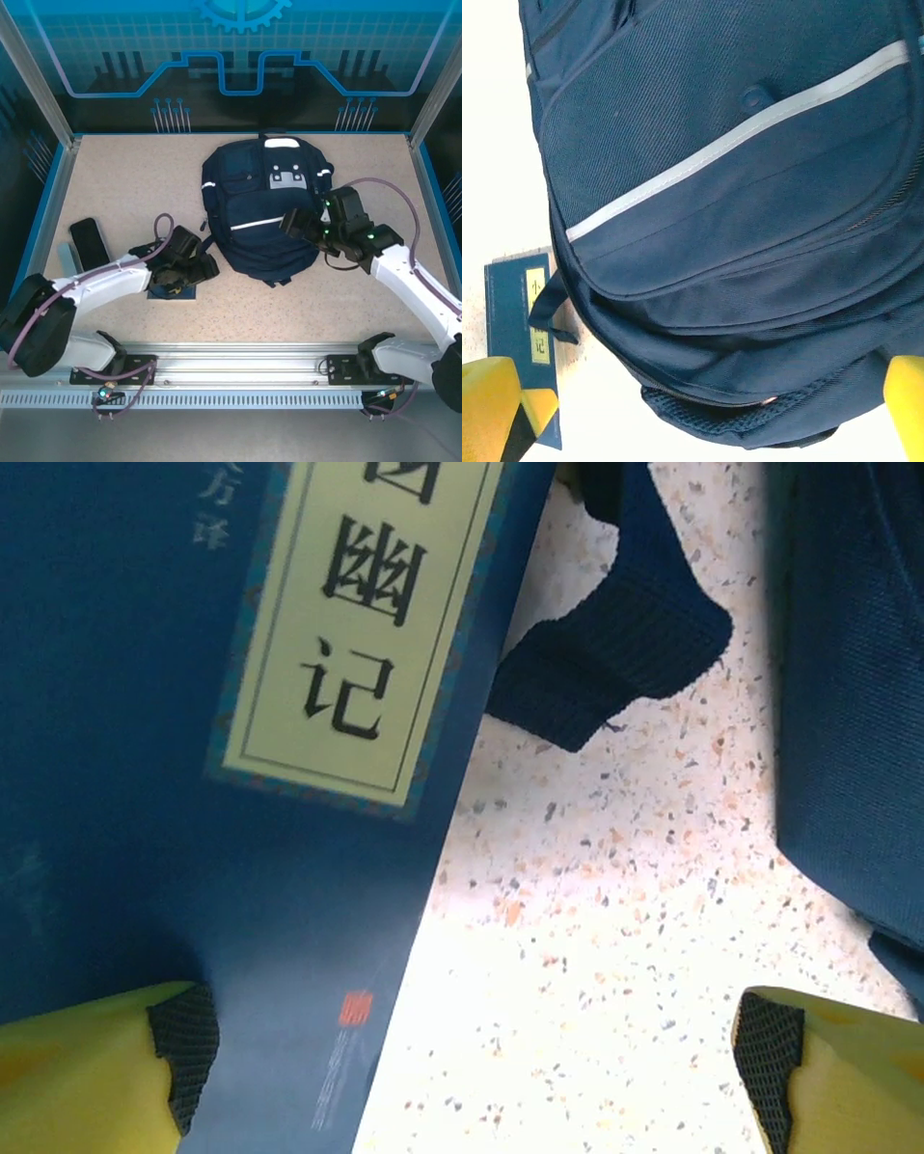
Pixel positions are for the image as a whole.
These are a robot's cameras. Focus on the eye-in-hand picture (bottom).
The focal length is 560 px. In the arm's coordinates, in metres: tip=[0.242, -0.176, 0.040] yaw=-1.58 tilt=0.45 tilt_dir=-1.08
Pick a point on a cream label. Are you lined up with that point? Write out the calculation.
Cream label: at (363, 621)
Spot straight below the gripper: (415, 935)
Error right in the picture ≈ -0.011 m
Error up in the picture ≈ 0.063 m
Picture right, in the arm's axes = (cos(yaw), sin(yaw)) = (cos(-1.58), sin(-1.58)) = (-0.009, -1.000)
Picture up, in the arm's axes = (-sin(yaw), cos(yaw)) = (1.000, -0.009)
Move = error right × picture right + error up × picture up = -0.011 × (-0.009, -1.000) + 0.063 × (1.000, -0.009) = (0.063, 0.010) m
Target = tip + move = (0.242, -0.176) + (0.063, 0.010) = (0.305, -0.166) m
Length of the move = √(0.063² + 0.010²) = 0.064 m
Lined up (within 0.02 m)? 0.064 ≥ 0.02, so no
